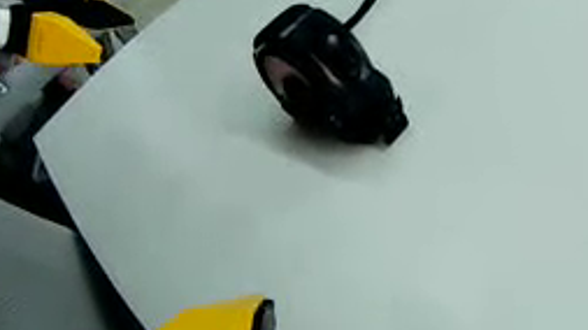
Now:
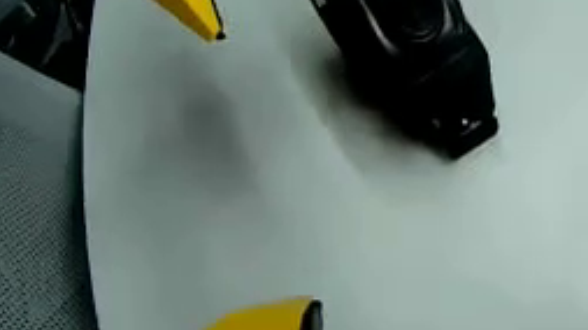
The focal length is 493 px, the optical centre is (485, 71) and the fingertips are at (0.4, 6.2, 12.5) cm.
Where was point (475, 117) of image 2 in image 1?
[394, 114]
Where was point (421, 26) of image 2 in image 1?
[352, 69]
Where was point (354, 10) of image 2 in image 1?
[315, 68]
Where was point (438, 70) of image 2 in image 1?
[365, 93]
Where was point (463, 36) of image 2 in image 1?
[373, 72]
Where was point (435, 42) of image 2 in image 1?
[360, 78]
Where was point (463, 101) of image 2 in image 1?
[384, 106]
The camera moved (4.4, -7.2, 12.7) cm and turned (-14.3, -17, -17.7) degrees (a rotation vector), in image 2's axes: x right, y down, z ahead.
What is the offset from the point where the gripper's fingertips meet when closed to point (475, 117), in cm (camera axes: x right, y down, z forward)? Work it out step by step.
Match in image 1: (394, 114)
Lens distortion: small
With the camera's turn undone = (394, 114) rotated by (14.3, 17, 17.7) degrees = (550, -16)
Shift in y = -16 - 117 = -133 px
Pixels from centre = -16 - 71 = -87 px
Depth = (focal length × move down - pixels from centre × move ahead) / shift = (493 × (-7.2) - (-87) × 12.7) / (-133) = (-3549.6 - (-1104.9)) / (-133) = -2444.7 / (-133) = 18.4 cm
Right of the camera = (x - centre x) × depth / focal length = (475 - 485) × 18.4 / 493 = -0.4 cm
Down from the camera = (y - centre y) × depth / focal length = (117 - 71) × 18.4 / 493 = 1.7 cm
Offset = (right, down, depth) - fingertips = (-0.4, 1.7, 18.4) - (0.4, 6.2, 12.5) = (-0.8, -4.5, 5.9) cm
Would the fingertips close on that exact spot? no
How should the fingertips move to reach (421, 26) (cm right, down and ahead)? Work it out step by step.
Match in image 1: (352, 69)
Lens distortion: small
With the camera's turn undone = (352, 69) rotated by (14.3, 17, 17.7) degrees = (524, -72)
Shift in x = 524 - 421 = 103 px
Pixels from centre = 524 - 485 = 39 px
Depth = (focal length × move right - pixels from centre × move ahead) / shift = (493 × 4.4 - 39 × 12.7) / 103 = (2169.2 - 495.3) / 103 = 1673.9 / 103 = 16.3 cm
Right of the camera = (x - centre x) × depth / focal length = (421 - 485) × 16.3 / 493 = -2.1 cm
Down from the camera = (y - centre y) × depth / focal length = (26 - 71) × 16.3 / 493 = -1.5 cm
Offset = (right, down, depth) - fingertips = (-2.1, -1.5, 16.3) - (0.4, 6.2, 12.5) = (-2.5, -7.7, 3.8) cm
Would the fingertips close on that exact spot? no
